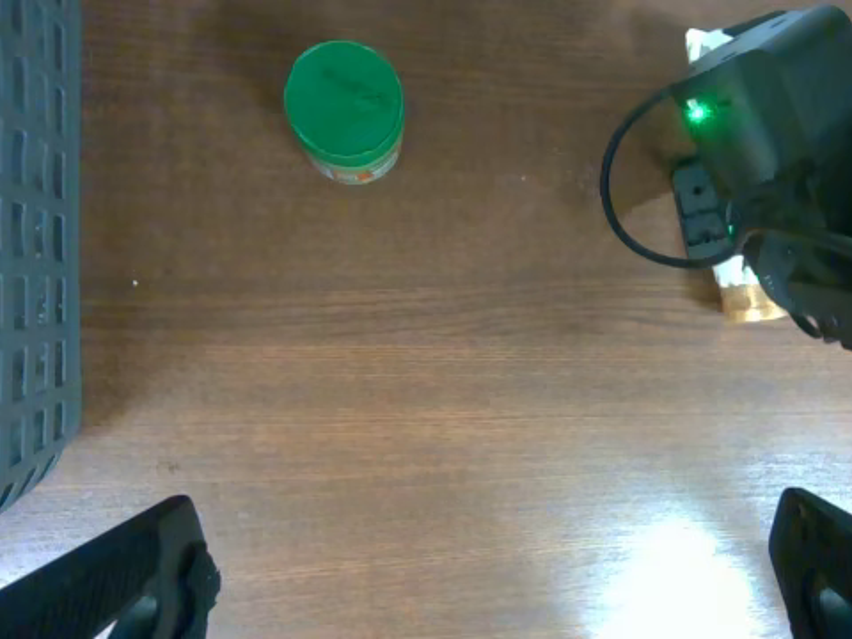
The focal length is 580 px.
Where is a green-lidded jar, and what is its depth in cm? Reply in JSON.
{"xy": [341, 89], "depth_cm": 32.2}
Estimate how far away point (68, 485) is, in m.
0.383
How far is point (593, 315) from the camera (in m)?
0.439
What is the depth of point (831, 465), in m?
0.477
